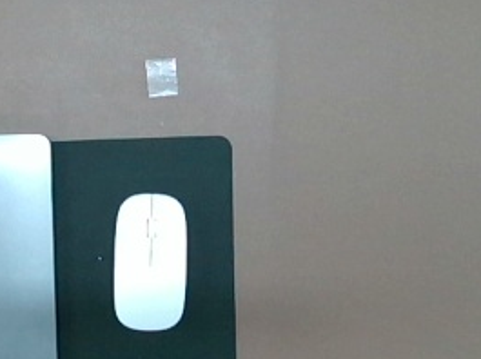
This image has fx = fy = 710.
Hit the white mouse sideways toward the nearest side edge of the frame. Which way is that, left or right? left
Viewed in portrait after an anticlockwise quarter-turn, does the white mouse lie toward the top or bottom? bottom
